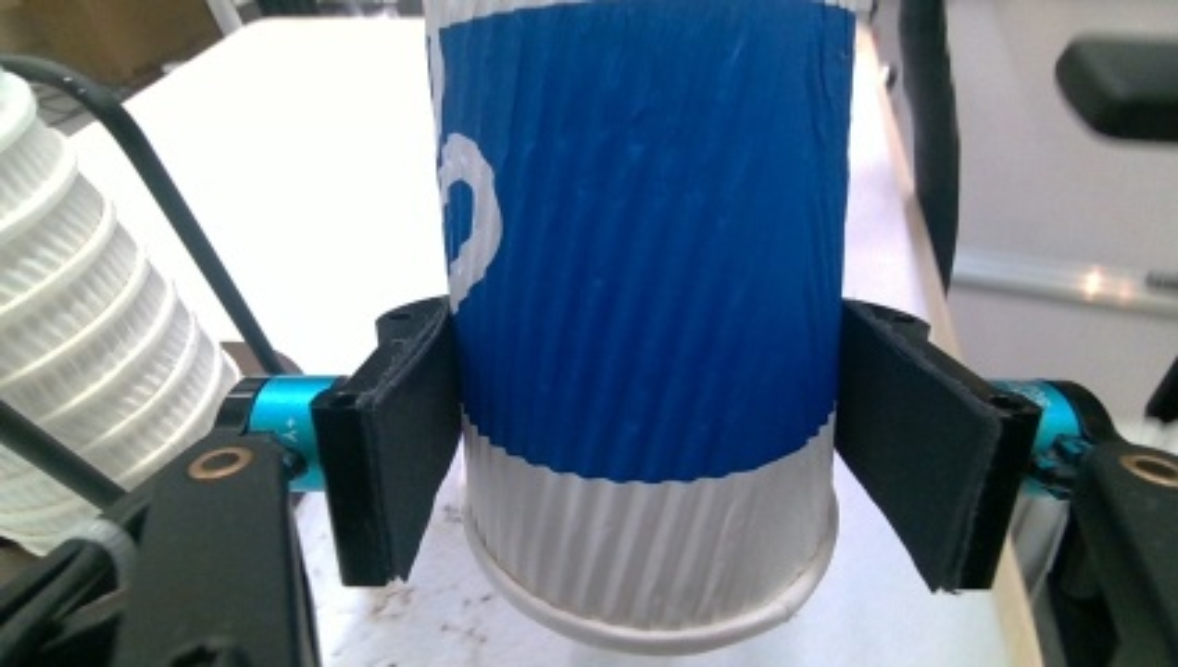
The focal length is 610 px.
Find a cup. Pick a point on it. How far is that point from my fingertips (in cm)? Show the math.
Where the fingertips would meet: at (640, 372), depth ≈ 11.4 cm
Cup: at (640, 279), depth ≈ 7.2 cm
Forward = object depth − fingertip depth = 7.2 − 11.4 = -4.2 cm
Right of the fingertips ≈ -0.4 cm
Down from the fingertips ≈ -1.4 cm
Straight-line distance = √(forward² + right² + down²) = √((-4.2)² + (-0.4)² + (-1.4)²) = 4.4 cm
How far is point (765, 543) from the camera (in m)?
0.08
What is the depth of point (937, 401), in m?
0.08
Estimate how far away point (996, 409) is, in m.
0.07
